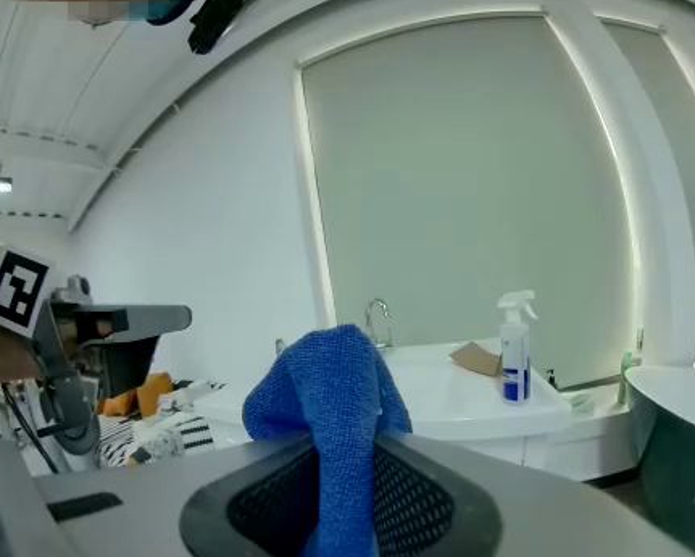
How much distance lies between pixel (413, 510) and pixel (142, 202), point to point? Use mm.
Around 2489 mm
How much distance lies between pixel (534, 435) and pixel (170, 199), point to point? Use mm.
Around 2220 mm
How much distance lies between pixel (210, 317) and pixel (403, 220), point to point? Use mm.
Around 1204 mm
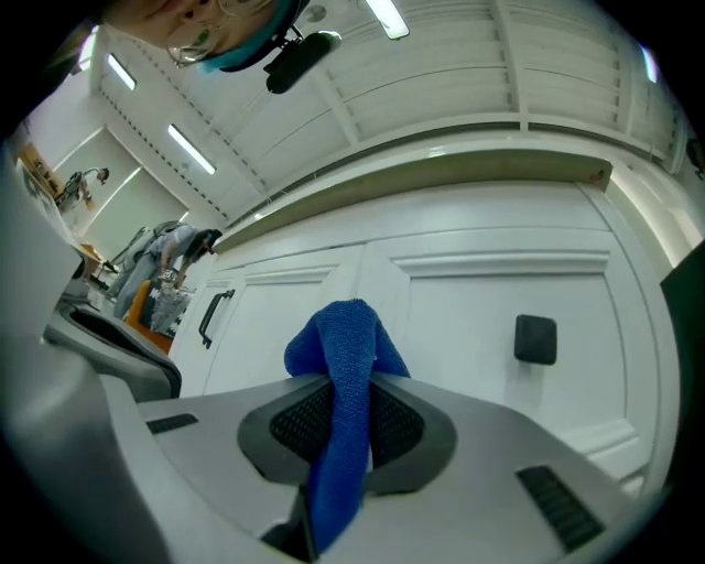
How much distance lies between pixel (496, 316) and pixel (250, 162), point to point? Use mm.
Around 3530 mm
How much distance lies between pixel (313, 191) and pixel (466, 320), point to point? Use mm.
Around 291 mm
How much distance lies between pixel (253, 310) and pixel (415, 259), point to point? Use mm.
Around 242 mm
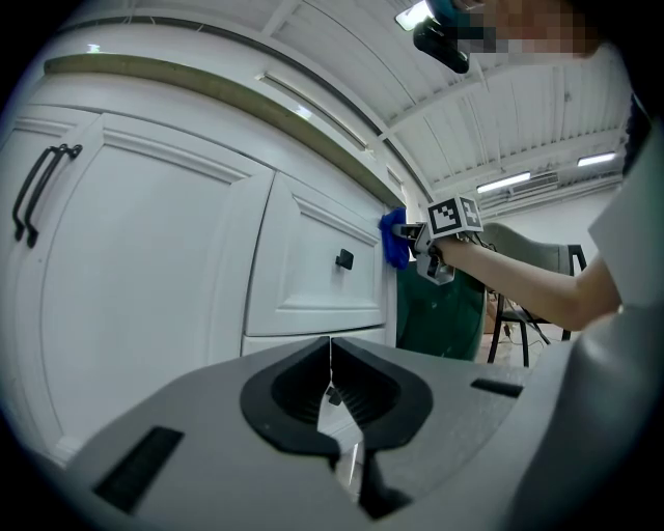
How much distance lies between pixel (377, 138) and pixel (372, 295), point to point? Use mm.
Around 2492 mm
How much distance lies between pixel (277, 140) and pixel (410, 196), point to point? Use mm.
Around 3045 mm
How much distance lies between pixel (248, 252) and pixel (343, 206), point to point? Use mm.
Around 198 mm
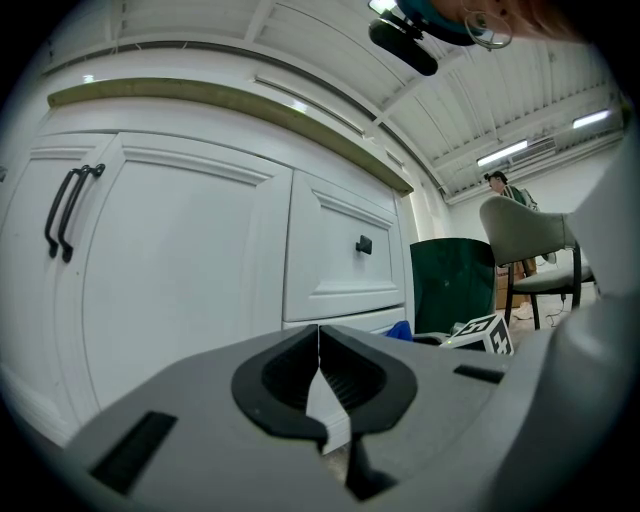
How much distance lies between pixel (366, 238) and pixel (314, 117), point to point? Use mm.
Around 245 mm
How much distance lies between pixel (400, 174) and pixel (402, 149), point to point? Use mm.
Around 2684 mm
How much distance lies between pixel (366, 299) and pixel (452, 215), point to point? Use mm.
Around 4522 mm
